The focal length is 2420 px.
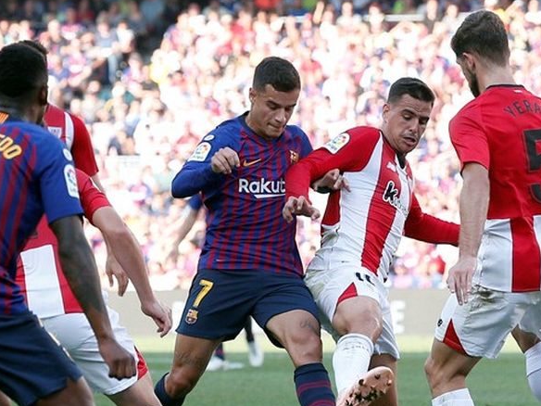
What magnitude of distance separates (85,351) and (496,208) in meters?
2.44

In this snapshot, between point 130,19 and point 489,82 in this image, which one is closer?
point 489,82

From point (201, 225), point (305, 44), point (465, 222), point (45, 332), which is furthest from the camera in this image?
point (305, 44)

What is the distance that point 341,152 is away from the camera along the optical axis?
14.2 metres

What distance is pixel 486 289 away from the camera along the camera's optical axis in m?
12.9

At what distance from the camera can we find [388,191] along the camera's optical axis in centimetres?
1437

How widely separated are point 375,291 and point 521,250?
1.15 m

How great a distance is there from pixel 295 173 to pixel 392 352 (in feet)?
4.19

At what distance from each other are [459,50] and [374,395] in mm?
2013

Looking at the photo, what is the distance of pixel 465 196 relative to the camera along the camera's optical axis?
12191mm

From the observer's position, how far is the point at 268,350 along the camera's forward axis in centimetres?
3259

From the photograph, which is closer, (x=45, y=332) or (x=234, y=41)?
(x=45, y=332)

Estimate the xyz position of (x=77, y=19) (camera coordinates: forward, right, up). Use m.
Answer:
(50.17, -4.00, 3.81)

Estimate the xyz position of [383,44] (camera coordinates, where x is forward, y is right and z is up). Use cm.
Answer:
(4385, 205, 286)

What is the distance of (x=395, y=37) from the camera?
44.0 metres

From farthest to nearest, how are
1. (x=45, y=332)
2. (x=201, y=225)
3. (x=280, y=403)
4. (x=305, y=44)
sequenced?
(x=305, y=44), (x=201, y=225), (x=280, y=403), (x=45, y=332)

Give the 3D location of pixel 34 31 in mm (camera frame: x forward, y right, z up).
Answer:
(50139, -4880, 3557)

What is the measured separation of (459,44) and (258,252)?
6.47 feet

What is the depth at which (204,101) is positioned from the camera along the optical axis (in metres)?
43.8

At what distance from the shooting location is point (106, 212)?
435 inches

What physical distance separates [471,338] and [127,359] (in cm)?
405

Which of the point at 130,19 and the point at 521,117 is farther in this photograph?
the point at 130,19

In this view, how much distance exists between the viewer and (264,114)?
1413cm
